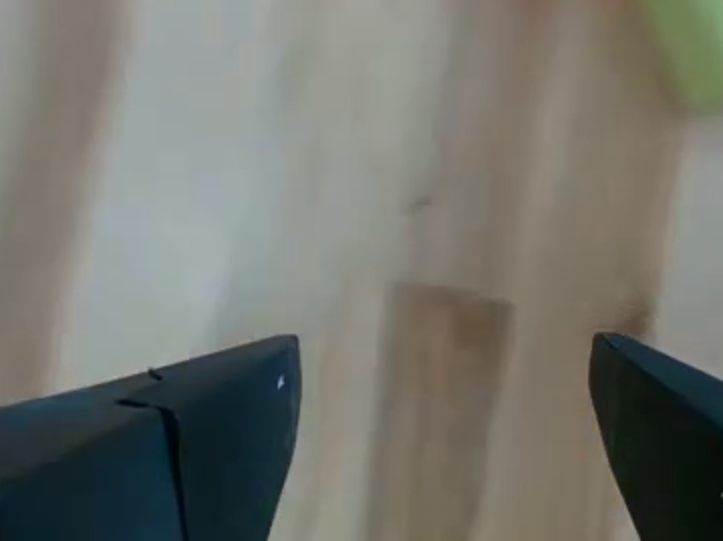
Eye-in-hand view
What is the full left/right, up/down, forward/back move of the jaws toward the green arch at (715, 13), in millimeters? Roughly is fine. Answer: right 81 mm; up 57 mm; forward 98 mm
